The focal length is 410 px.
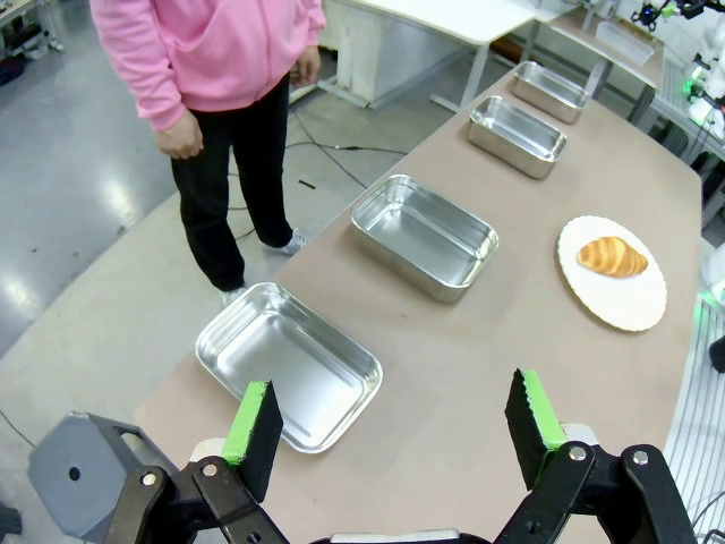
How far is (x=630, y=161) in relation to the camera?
0.789 metres

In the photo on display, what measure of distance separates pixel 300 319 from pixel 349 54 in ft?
7.064

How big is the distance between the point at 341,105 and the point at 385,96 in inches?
11.61

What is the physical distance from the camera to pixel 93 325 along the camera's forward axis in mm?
1410

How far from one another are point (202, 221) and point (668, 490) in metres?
1.237

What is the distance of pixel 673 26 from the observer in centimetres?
170.2

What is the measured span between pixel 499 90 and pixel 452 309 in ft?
2.036

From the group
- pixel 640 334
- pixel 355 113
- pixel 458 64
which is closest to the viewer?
pixel 640 334

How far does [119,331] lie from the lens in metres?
1.416

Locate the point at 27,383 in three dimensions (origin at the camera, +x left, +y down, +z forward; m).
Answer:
(1.359, 0.428, 1.231)

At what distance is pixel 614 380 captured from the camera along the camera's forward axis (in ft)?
1.628

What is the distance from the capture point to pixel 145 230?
1.678 m

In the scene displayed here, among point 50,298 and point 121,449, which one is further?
point 50,298

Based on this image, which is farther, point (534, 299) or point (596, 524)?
point (534, 299)

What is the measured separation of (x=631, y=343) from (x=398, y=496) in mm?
417

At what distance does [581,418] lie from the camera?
463mm

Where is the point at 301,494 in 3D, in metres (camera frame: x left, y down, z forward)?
(0.065, 0.231, 0.395)

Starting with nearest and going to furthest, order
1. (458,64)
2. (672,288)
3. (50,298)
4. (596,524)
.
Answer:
(596,524) < (672,288) < (50,298) < (458,64)

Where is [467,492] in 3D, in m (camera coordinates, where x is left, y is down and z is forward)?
(-0.118, 0.240, 0.409)

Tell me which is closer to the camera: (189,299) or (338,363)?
(338,363)

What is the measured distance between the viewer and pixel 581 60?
2.588 m

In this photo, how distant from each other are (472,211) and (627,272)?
277 millimetres

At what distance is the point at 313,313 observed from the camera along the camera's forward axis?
1.490 feet
